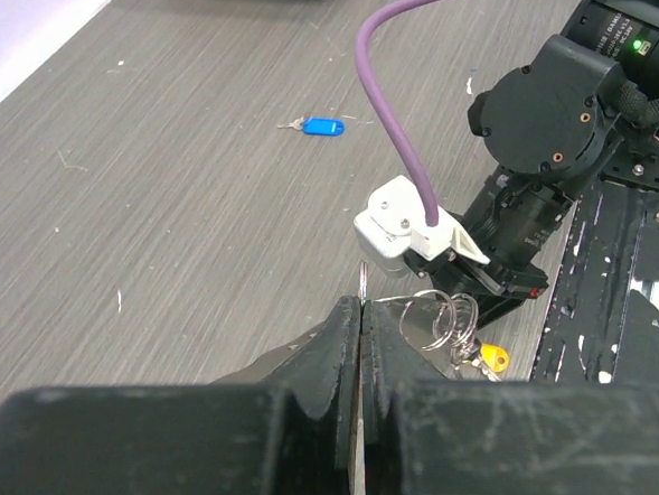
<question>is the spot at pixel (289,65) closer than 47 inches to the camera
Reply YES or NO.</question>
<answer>YES</answer>
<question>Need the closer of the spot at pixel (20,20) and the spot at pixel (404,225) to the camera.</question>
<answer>spot at pixel (404,225)</answer>
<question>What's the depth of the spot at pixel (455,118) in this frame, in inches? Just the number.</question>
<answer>21.4</answer>
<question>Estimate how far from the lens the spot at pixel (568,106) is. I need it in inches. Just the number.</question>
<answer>9.2</answer>
